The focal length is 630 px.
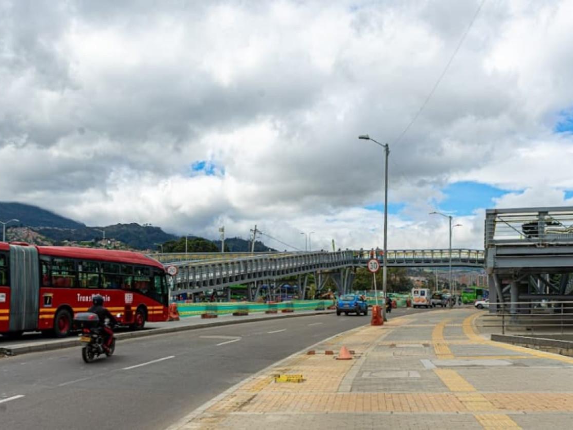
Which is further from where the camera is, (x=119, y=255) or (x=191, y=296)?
(x=191, y=296)

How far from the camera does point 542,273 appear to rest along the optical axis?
30.0 meters

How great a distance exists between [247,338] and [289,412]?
14.9 m

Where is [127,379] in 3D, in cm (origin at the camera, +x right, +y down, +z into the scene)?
(-316, 325, 1241)

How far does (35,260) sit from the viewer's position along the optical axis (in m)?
20.9

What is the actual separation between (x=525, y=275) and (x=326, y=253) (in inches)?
2014

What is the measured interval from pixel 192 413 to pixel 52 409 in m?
2.21

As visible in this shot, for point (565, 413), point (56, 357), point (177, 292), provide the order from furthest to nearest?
point (177, 292) → point (56, 357) → point (565, 413)

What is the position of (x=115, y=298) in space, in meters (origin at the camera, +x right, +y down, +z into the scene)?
(-6.77, 3.30, 24.85)

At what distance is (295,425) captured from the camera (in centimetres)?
777

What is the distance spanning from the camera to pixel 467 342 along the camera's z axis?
19568 mm

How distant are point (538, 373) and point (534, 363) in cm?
183

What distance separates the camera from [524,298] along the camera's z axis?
33.1m

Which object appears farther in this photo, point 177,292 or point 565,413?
point 177,292

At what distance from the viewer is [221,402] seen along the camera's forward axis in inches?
384

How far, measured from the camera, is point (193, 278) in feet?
176

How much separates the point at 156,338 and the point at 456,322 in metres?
18.3

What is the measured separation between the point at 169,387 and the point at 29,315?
10743 mm

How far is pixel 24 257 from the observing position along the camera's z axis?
20.5m

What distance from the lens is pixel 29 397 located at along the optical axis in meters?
10.2

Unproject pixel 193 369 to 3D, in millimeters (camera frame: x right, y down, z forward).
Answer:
(-2100, 3500, 14174)

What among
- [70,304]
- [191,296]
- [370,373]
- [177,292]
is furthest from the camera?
[191,296]

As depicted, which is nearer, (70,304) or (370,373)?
(370,373)
